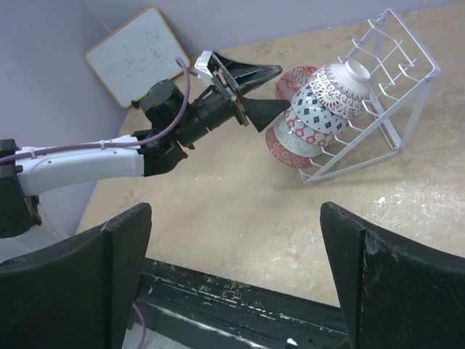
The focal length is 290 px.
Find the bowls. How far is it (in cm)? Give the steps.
Location: (312, 109)
Edges: (295, 94), (337, 133)
Size in the image = sqrt((337 - 295)^2 + (133 - 94)^2) = 57 px
Actual size: about 10.2 cm
Distance = focal length * actual size / size in the image = 290 * 10.2 / 57 = 51.9 cm
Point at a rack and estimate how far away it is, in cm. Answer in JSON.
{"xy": [407, 65], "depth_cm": 61.7}
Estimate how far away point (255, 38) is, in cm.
88.7
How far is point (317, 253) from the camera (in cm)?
55.1
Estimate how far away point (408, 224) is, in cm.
50.3
